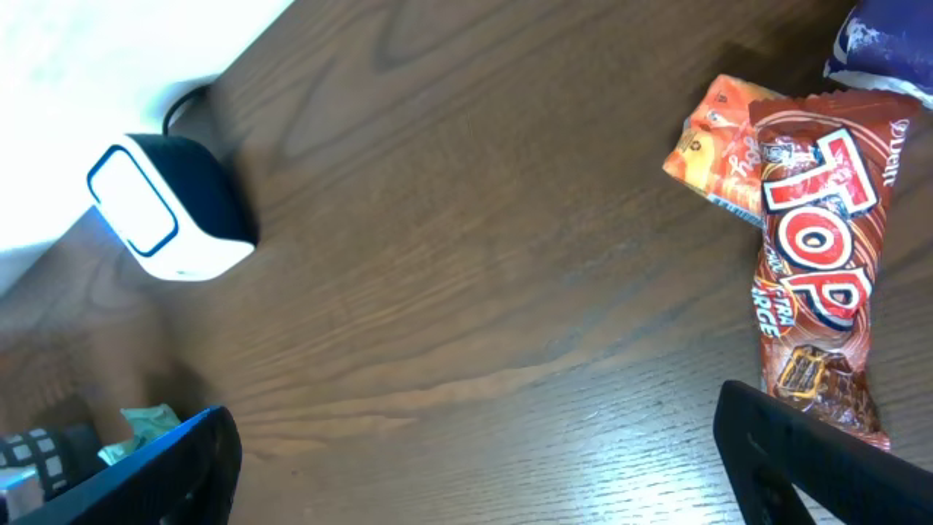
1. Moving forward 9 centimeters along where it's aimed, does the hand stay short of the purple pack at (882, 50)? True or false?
true
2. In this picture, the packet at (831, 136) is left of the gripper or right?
right
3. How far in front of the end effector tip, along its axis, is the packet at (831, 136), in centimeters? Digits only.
11.3
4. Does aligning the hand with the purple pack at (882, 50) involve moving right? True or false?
true
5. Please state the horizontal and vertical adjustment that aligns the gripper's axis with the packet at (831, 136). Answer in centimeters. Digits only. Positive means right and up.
[14.1, 4.0]
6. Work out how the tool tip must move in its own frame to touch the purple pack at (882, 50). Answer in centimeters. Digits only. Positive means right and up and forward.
[15.9, 7.0, 12.5]
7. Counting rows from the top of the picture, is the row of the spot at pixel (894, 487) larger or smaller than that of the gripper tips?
larger
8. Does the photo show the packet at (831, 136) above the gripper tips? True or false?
true
